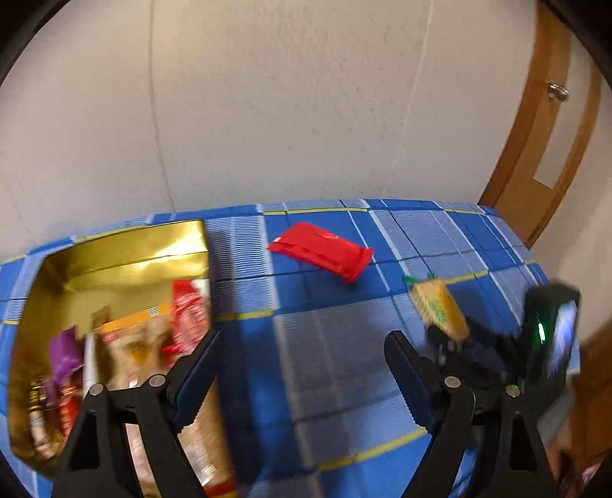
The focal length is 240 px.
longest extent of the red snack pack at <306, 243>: 11.3cm
